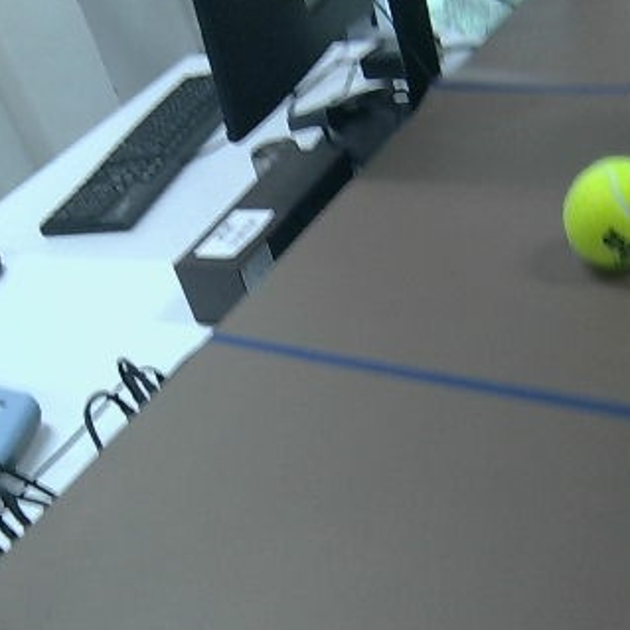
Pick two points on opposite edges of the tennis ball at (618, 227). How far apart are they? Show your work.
True span ≈ 7.4 cm
Opposite edges: (618, 157), (618, 271)
Apparent span = 271 − 157 = 114 px
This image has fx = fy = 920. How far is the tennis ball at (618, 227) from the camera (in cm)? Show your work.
Depth = focal length × true span ÷ apparent span = 920 × 7.4 ÷ 114 = 59.7 cm
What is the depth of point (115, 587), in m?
0.534
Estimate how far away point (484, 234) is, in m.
0.707
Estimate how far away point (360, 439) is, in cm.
57.0
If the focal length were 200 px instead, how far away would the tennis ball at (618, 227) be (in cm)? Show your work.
Depth = focal length × true span ÷ apparent span = 200 × 7.4 ÷ 114 = 13.0 cm
